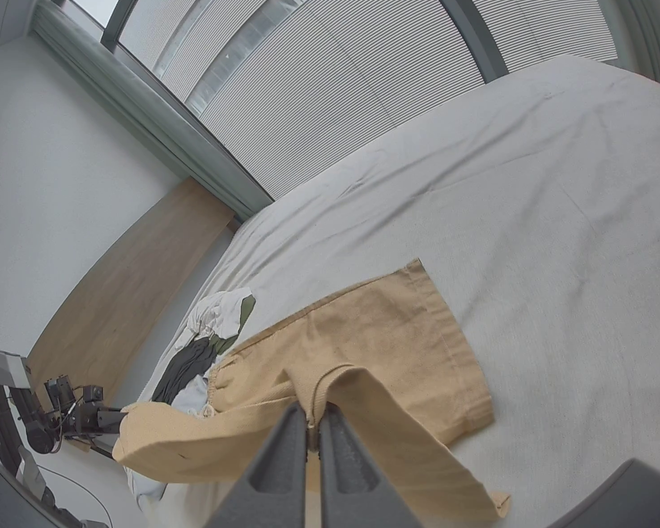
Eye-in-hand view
Prompt: How far is pixel 296,168 to pixel 240,291 in m?
Response: 0.924

Prompt: I'd like the distance from the camera to pixel 500,162. (Unit: m)
Response: 0.363

Prompt: What distance is pixel 428,374 from the camera at in m?
Response: 0.207

Prompt: Report the depth value at pixel 489,303. (Unit: m)
Response: 0.226

Prompt: farther from camera: pixel 415,409 than pixel 304,342? Return a boolean.
Response: false

Prompt: How far apart are pixel 489,303 and pixel 428,374 in real space, point to point in m?
Response: 0.104

Prompt: Measure the straight-line distance from pixel 415,409 to pixel 304,342. (Unit: m)
Response: 0.223

Prompt: How far into the scene is pixel 296,168, counting from the camera in m?
Response: 1.300

